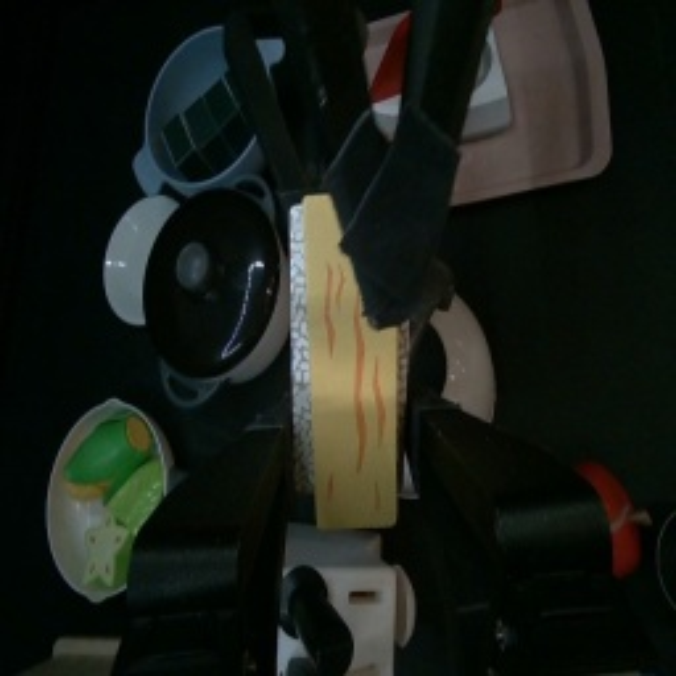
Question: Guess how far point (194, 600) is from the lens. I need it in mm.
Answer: ~69 mm

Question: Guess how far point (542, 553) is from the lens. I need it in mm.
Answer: ~72 mm

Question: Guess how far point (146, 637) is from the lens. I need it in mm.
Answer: ~68 mm

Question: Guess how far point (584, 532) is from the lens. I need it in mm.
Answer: ~72 mm

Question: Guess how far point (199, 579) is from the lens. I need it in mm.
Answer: ~69 mm

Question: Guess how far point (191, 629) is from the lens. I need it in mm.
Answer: ~69 mm

